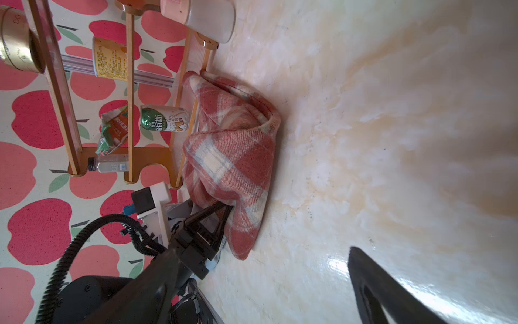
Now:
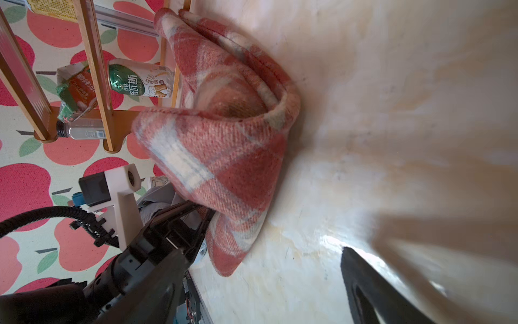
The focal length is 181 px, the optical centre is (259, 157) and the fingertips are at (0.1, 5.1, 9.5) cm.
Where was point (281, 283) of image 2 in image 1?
[284, 241]
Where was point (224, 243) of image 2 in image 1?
[240, 223]
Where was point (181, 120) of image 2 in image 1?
[215, 134]
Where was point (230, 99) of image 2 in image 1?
[241, 122]
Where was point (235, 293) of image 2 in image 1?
[249, 278]
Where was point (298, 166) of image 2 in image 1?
[287, 152]
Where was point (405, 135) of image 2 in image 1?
[334, 119]
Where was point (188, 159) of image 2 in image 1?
[219, 156]
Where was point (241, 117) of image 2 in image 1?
[247, 128]
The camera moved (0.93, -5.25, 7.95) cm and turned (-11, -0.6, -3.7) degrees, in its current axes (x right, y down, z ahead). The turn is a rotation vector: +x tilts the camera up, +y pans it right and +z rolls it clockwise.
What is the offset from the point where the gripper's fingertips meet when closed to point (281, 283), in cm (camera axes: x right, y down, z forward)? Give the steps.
Same point in image 1: (284, 241)
Lens distortion: small
Corrected for the turn = (284, 241) rotated by (11, 0.6, 3.7) degrees = (280, 203)
Shift in y = 203 − 283 = -80 px
Pixels from centre = 203 − 157 = 46 px
Depth = (focal length × move down − pixels from centre × move ahead) ÷ shift = (181 × (-5.25) − 46 × 7.95) ÷ (-80) = (-950.25 − 365.7) ÷ (-80) = -1315.95 ÷ (-80) = 16.4 cm
Right of the camera ≈ 2.0 cm
Down from the camera ≈ 10.6 cm
Offset = (right, down, depth) − fingertips = (2.0, 10.6, 16.4) − (0.1, 5.1, 9.5) = (1.9, 5.5, 6.9) cm
Between the fingers? no
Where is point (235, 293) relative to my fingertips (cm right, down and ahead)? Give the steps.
Same point in image 1: (249, 278)
Lens distortion: small
Corrected for the turn = (249, 278) rotated by (11, 0.6, 3.7) degrees = (246, 232)
Shift in y = 232 − 293 = -61 px
Pixels from centre = 232 − 157 = 75 px
Depth = (focal length × move down − pixels from centre × move ahead) ÷ shift = (181 × (-5.25) − 75 × 7.95) ÷ (-61) = (-950.25 − 596.25) ÷ (-61) = -1546.5 ÷ (-61) = 25.4 cm
Right of the camera ≈ -3.3 cm
Down from the camera ≈ 17.8 cm
Offset = (right, down, depth) − fingertips = (-3.3, 17.8, 25.4) − (0.1, 5.1, 9.5) = (-3.4, 12.7, 15.9) cm
Between the fingers? no
